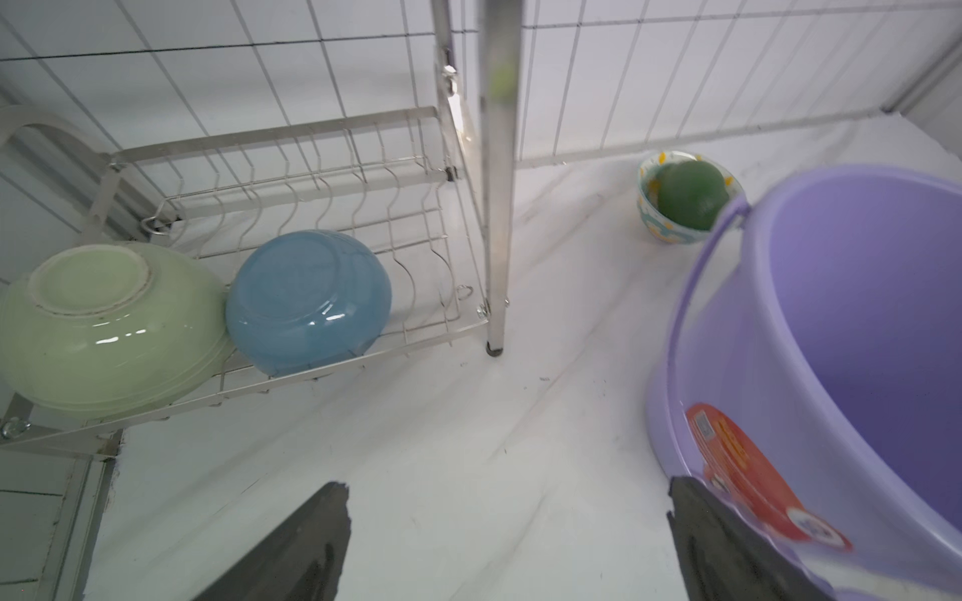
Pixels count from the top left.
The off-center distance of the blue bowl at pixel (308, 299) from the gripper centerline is 123 mm left.
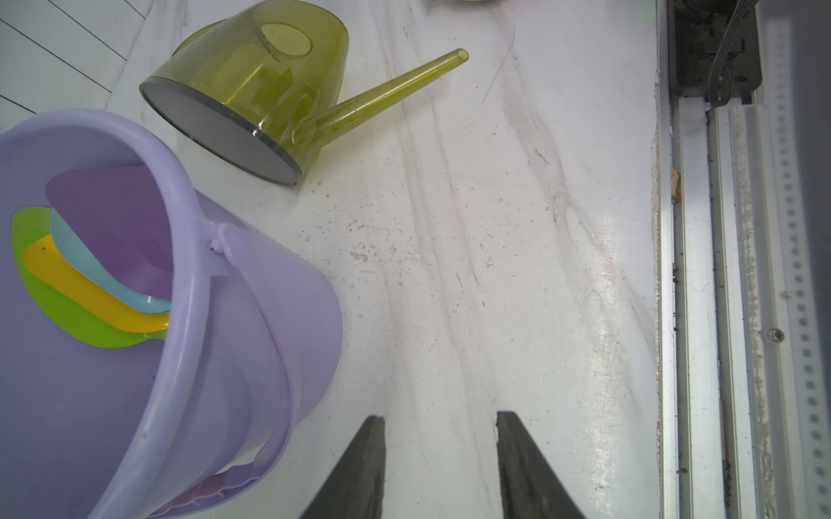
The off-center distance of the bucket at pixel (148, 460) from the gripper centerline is 96 mm left.
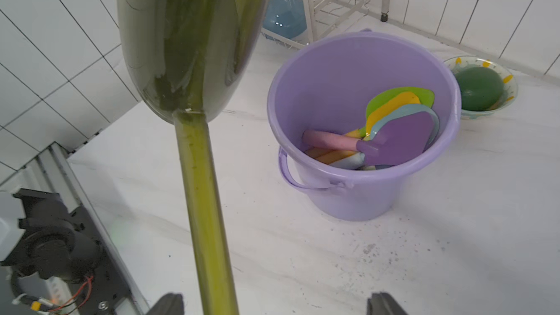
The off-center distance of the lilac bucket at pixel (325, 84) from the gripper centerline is 71 mm right.
